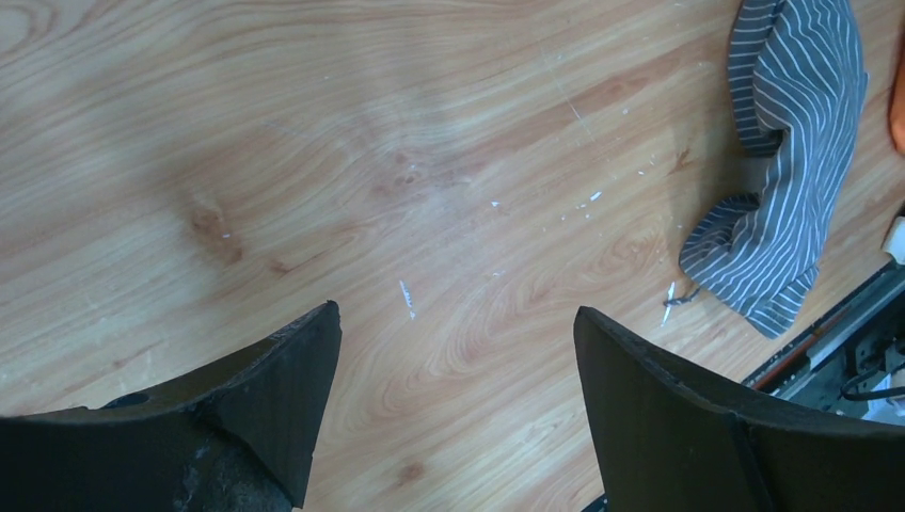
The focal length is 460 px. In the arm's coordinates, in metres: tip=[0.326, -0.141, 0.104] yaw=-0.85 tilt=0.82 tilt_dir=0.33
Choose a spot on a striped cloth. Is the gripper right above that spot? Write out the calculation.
Striped cloth: pixel (752, 250)
Going straight down, the gripper lands at: (385, 267)
Error right in the image ≈ 0.219 m
Error up in the image ≈ 0.006 m
Image right, in the arm's axes = (cos(yaw), sin(yaw)) = (cos(-0.85), sin(-0.85)) = (0.660, -0.751)
Image up, in the arm's axes = (-sin(yaw), cos(yaw)) = (0.751, 0.660)
Move = error right · image right + error up · image up = 0.219 · (0.660, -0.751) + 0.006 · (0.751, 0.660) = (0.149, -0.161) m
New position = tip + move = (0.326, -0.141) + (0.149, -0.161) = (0.475, -0.302) m
Length of the move = √(0.149² + (-0.161)²) = 0.219 m
Lined up (within 0.02 m)? 0.219 ≥ 0.02, so no
